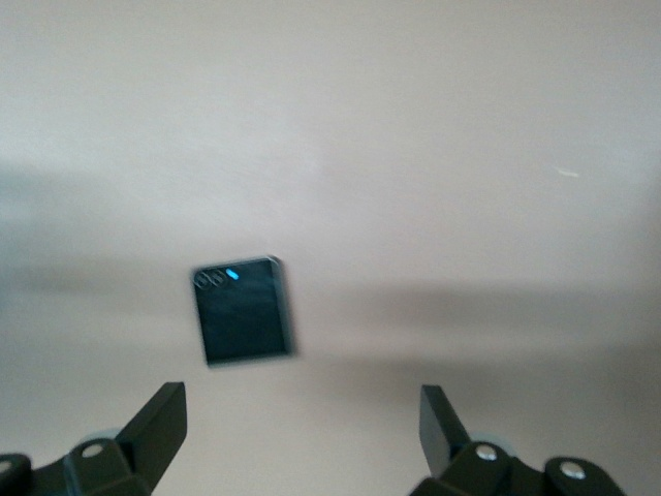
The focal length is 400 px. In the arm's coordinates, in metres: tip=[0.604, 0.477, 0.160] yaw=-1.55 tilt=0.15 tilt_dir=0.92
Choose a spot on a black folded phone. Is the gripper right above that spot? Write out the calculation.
Black folded phone: pixel (246, 314)
Going straight down, the gripper lands at: (341, 317)
Offset right in the picture ≈ -0.081 m
Offset up in the picture ≈ 0.002 m
Picture right, in the arm's axes = (cos(yaw), sin(yaw)) = (cos(-1.55), sin(-1.55)) = (0.021, -1.000)
Picture up, in the arm's axes = (-sin(yaw), cos(yaw)) = (1.000, 0.021)
Move = offset right × picture right + offset up × picture up = -0.081 × (0.021, -1.000) + 0.002 × (1.000, 0.021) = (0.000, 0.081) m
Target = tip + move = (0.604, 0.477) + (0.000, 0.081) = (0.604, 0.558) m
Length of the move = √(0.000² + 0.081²) = 0.081 m
Lined up (within 0.02 m)? 0.081 ≥ 0.02, so no
